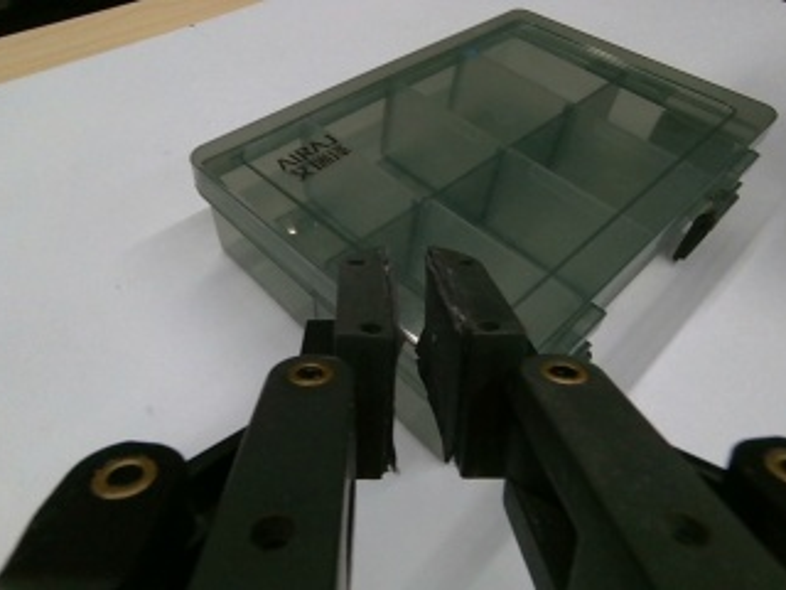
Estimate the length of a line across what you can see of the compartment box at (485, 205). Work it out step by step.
Physical span ≈ 21.1 cm
Endpoints: (273, 296), (741, 96)
Apparent span = √((741 − 273)² + (296 − 96)²) = 509 px
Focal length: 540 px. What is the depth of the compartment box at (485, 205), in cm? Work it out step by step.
Distance from the camera = focal length × physical span / apparent span = 540 × 21.1 / 509 = 22.4 cm
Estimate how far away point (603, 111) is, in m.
0.26
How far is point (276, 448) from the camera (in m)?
0.06
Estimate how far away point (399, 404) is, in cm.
17.4
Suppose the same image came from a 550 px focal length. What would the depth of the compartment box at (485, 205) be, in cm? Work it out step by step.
Distance from the camera = focal length × physical span / apparent span = 550 × 21.1 / 509 = 22.8 cm
